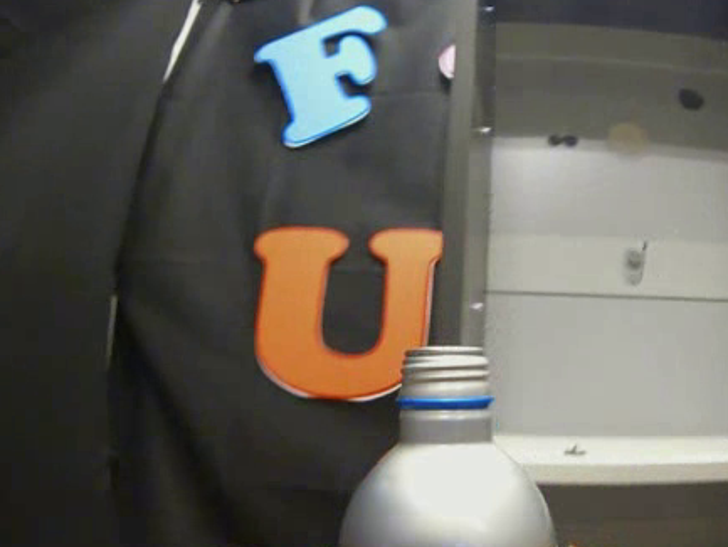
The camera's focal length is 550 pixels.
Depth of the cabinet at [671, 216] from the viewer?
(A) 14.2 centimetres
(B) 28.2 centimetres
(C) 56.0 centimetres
(C)
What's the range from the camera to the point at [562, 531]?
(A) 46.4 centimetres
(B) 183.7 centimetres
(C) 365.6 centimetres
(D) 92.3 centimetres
(A)
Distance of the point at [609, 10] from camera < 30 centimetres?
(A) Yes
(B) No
(B)
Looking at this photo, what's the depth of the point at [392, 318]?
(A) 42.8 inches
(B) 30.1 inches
(B)
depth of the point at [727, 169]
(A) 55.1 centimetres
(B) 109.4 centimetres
(A)
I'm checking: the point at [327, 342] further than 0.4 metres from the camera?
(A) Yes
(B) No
(A)
